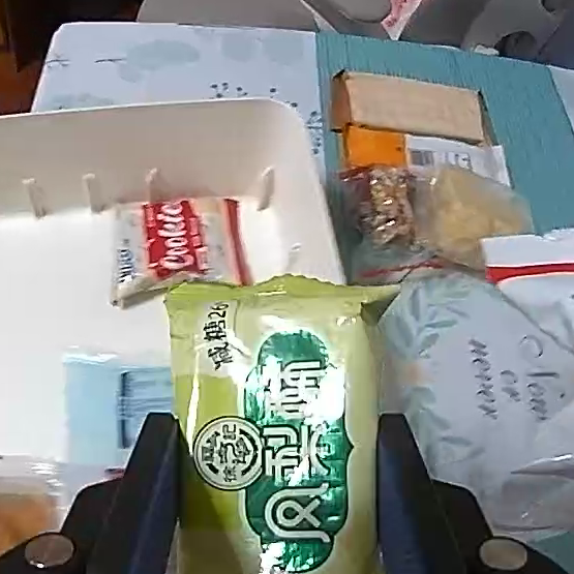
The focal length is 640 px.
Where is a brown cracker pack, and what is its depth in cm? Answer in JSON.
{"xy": [411, 106], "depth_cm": 46.2}
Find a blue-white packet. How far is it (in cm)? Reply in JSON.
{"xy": [106, 400], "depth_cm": 30.1}
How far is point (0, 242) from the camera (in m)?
0.374
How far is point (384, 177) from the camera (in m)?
0.397
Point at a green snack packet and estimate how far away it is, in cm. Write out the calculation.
Position in the image: (276, 447)
Endpoints: (189, 450), (376, 442)
Apparent size = √((376 − 189)² + (450 − 442)²) = 187 px
True size ≈ 3.4 cm
Depth = focal length × true size / apparent size = 640 × 3.4 / 187 = 11.6 cm
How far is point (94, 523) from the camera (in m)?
0.085
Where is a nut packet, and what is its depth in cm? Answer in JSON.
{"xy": [385, 209], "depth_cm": 38.8}
